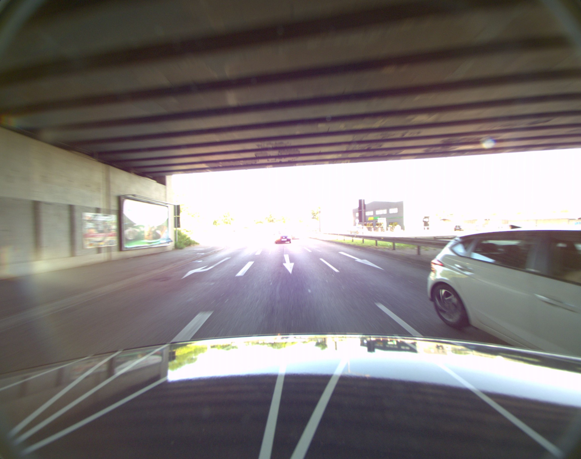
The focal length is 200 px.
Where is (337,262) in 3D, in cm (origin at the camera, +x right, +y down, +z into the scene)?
(211, 140, 939)

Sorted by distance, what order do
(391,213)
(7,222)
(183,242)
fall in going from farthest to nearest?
1. (391,213)
2. (183,242)
3. (7,222)

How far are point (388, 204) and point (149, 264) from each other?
5288cm

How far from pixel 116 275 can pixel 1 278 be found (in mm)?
2563

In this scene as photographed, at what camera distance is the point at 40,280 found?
6509mm

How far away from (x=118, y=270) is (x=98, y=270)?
68cm

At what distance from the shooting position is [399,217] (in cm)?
4875

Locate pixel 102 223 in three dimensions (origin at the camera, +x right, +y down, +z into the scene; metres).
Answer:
(-8.43, -0.35, 9.12)

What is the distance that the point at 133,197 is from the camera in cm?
1008

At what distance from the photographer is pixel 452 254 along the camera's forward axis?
3.13m

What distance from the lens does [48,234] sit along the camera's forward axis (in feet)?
23.3

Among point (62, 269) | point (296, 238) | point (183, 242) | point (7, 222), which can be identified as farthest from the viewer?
point (296, 238)

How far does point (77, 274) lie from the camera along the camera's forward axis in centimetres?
731

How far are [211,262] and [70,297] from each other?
604 cm

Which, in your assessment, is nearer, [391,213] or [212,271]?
[212,271]

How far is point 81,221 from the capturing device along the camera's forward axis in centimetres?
824

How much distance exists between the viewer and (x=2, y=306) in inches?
172

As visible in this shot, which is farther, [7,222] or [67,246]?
[67,246]

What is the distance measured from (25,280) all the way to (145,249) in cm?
512

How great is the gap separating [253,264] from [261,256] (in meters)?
2.78

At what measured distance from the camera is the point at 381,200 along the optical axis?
175 ft

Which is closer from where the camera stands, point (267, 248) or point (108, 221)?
point (108, 221)

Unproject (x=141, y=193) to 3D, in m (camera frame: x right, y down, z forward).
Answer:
(-8.54, -2.17, 11.63)
